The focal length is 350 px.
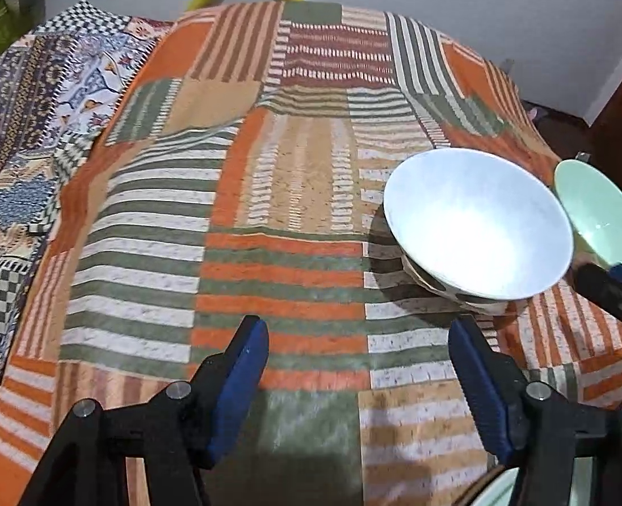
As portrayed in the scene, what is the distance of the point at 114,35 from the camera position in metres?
0.541

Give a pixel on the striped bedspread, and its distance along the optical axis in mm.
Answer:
[281, 206], 273 mm

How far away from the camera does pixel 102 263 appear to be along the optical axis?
23.3cm

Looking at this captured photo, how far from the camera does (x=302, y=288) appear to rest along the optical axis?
0.242m

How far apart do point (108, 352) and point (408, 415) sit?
0.654 ft

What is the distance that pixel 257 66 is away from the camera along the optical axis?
1.572 ft

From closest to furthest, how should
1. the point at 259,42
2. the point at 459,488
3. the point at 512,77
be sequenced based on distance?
1. the point at 459,488
2. the point at 259,42
3. the point at 512,77

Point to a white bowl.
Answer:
(479, 229)

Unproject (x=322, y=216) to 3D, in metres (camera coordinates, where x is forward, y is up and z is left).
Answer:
(0.272, 0.028, -0.009)

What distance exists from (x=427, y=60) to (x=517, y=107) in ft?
0.736

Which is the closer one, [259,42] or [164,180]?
[164,180]

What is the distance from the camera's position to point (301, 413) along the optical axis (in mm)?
198

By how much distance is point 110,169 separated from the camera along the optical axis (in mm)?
321

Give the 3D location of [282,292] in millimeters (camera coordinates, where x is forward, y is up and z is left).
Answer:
(239, -27, 20)

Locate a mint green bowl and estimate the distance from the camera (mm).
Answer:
[601,217], 286 mm

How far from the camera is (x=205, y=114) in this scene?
1.342 feet

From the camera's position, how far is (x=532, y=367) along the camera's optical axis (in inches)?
8.20

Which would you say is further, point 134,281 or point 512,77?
point 512,77

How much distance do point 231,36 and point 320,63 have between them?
0.172 metres

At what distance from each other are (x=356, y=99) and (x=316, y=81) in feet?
0.243
